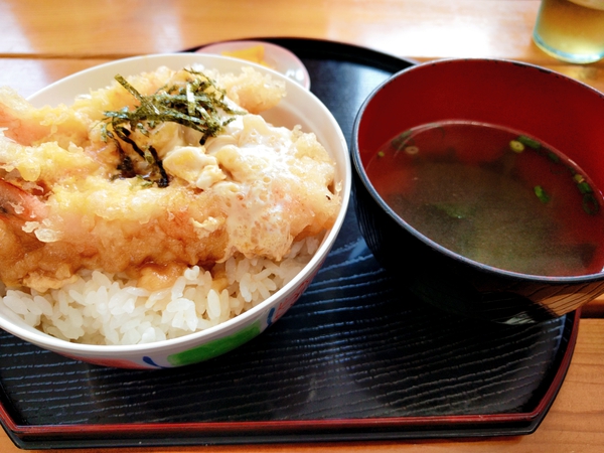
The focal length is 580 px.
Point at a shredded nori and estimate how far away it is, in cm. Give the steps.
Pixel: (165, 109)
Endpoints: (117, 146), (222, 90)
Span in the image = √((222 − 117)² + (146 − 90)²) = 119 px
Actual span ≈ 5.3 cm
Depth = focal length × actual span / span in the image = 580 × 5.3 / 119 = 25.8 cm
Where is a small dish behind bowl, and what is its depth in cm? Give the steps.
Pixel: (264, 57)
Endpoints: (204, 45), (307, 70)
Span in the image = √((307 − 204)² + (70 − 45)²) = 106 px
Actual span ≈ 7.1 cm
Depth = focal length × actual span / span in the image = 580 × 7.1 / 106 = 38.8 cm
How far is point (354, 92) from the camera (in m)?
0.372
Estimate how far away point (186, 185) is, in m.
0.245
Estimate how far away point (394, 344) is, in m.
0.263
